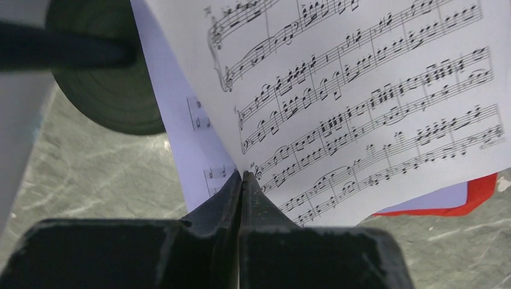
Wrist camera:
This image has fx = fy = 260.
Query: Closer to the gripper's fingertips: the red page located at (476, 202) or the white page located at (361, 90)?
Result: white page
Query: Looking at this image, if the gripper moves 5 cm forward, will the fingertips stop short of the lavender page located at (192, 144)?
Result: No.
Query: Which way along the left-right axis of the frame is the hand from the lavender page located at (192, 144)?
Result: right
